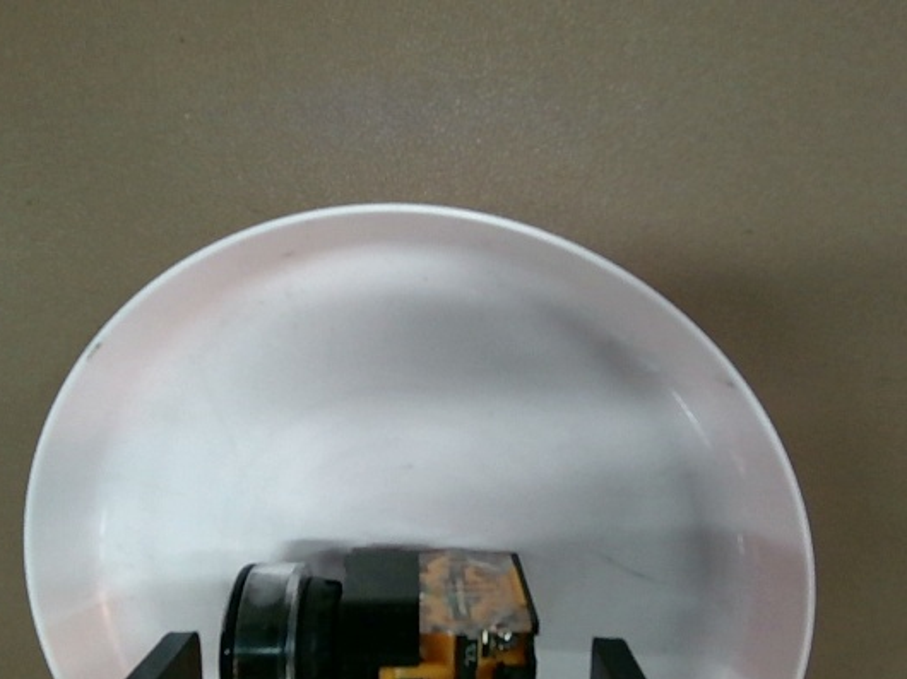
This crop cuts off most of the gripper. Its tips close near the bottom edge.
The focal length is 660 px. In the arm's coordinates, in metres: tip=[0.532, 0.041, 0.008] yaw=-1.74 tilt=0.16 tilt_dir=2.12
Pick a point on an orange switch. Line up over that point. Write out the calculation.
Orange switch: at (392, 642)
Where the gripper would land: (402, 654)
Gap right in the image ≈ 0.002 m
Gap up in the image ≈ 0.017 m
Image right, in the arm's axes = (cos(yaw), sin(yaw)) = (cos(-1.74), sin(-1.74)) = (-0.168, -0.986)
Image up, in the arm's axes = (-sin(yaw), cos(yaw)) = (0.986, -0.168)
Move = gap right · image right + gap up · image up = 0.002 · (-0.168, -0.986) + 0.017 · (0.986, -0.168) = (0.016, -0.005) m
Goal = tip + move = (0.532, 0.041) + (0.016, -0.005) = (0.548, 0.036) m
Length of the move = √(0.016² + (-0.005)²) = 0.017 m
Lined up already (within 0.02 m)? 0.017 < 0.02, so yes
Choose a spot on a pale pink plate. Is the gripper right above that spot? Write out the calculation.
Pale pink plate: at (406, 377)
Where the gripper would land: (402, 654)
Gap right in the image ≈ 0.001 m
Gap up in the image ≈ 0.067 m
Image right, in the arm's axes = (cos(yaw), sin(yaw)) = (cos(-1.74), sin(-1.74)) = (-0.168, -0.986)
Image up, in the arm's axes = (-sin(yaw), cos(yaw)) = (0.986, -0.168)
Move = gap right · image right + gap up · image up = 0.001 · (-0.168, -0.986) + 0.067 · (0.986, -0.168) = (0.066, -0.012) m
Goal = tip + move = (0.532, 0.041) + (0.066, -0.012) = (0.598, 0.029) m
Length of the move = √(0.066² + (-0.012)²) = 0.067 m
Lined up (within 0.02 m)? 0.067 ≥ 0.02, so no
